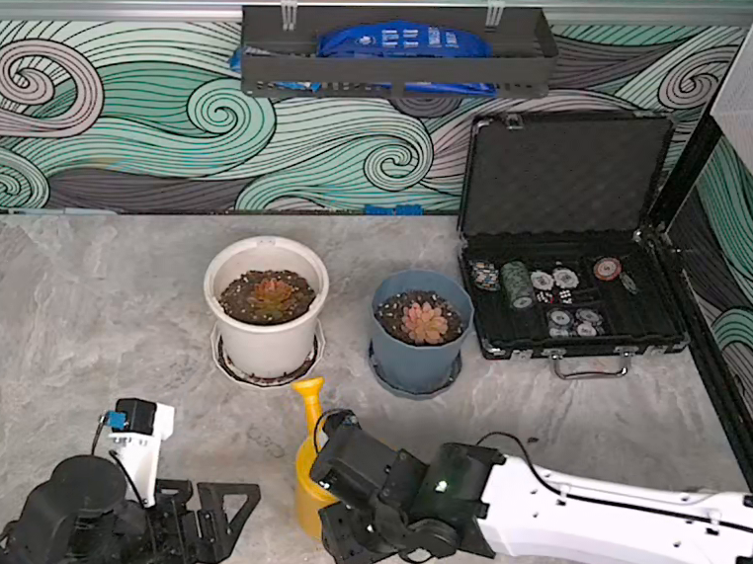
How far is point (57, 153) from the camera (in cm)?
118.2
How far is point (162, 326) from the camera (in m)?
1.086
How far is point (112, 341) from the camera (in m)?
1.073
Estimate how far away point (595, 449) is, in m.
0.959
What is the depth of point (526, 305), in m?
1.081
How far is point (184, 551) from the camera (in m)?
0.608
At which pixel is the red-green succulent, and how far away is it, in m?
(268, 297), 0.980 m
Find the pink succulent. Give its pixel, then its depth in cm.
(416, 316), 96.4 cm
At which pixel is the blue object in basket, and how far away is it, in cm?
(387, 40), 94.0 cm
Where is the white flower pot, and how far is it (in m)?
(267, 296), 0.980 m
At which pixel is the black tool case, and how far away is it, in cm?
(554, 251), 113.8 cm
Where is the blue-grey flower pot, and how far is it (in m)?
(411, 369), 0.982 m
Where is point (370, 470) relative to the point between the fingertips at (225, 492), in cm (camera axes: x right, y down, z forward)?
13.2, -5.1, -10.7
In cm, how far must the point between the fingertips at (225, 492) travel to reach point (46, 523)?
23.6
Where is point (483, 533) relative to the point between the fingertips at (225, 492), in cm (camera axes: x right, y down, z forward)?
21.3, -1.8, -16.3
